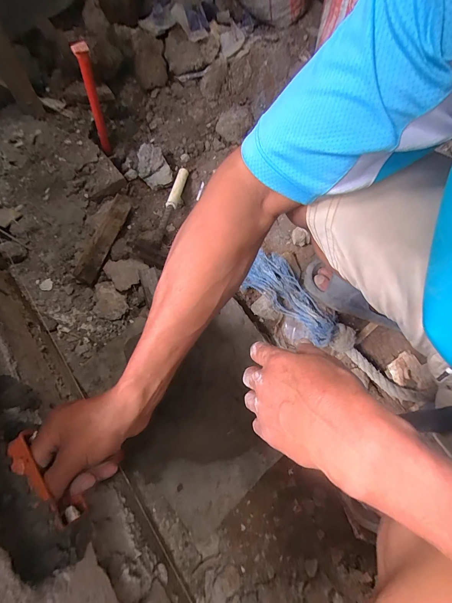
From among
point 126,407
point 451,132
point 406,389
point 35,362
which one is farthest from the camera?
point 406,389

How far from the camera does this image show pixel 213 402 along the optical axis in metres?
0.559

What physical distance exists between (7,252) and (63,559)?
0.604 m

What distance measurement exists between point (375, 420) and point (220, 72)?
2.950 feet

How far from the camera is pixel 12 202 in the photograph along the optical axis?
2.234 feet

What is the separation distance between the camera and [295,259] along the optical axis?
2.261ft

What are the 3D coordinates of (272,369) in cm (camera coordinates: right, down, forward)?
(4.2, 6.1, 26.2)

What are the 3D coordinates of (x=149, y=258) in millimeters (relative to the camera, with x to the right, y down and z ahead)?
(-178, -101, 679)

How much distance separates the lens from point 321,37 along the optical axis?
0.823m

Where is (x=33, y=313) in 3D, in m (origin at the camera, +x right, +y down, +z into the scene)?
(-0.391, 0.025, 0.594)

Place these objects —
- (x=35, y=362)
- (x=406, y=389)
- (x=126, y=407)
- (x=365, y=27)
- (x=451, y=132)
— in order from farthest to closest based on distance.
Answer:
(x=406, y=389) → (x=35, y=362) → (x=126, y=407) → (x=451, y=132) → (x=365, y=27)

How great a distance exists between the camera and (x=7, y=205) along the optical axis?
0.675 meters

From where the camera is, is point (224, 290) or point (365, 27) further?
point (224, 290)

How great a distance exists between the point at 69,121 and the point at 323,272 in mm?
775

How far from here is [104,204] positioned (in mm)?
736

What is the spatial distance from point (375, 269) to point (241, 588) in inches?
21.70

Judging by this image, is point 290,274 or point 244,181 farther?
point 290,274

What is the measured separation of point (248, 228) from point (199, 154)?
612mm

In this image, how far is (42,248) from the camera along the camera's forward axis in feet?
2.168

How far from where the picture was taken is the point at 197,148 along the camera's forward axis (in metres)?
0.807

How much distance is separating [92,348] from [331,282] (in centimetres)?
53.9

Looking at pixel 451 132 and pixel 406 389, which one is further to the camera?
pixel 406 389

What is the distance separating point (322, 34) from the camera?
817mm
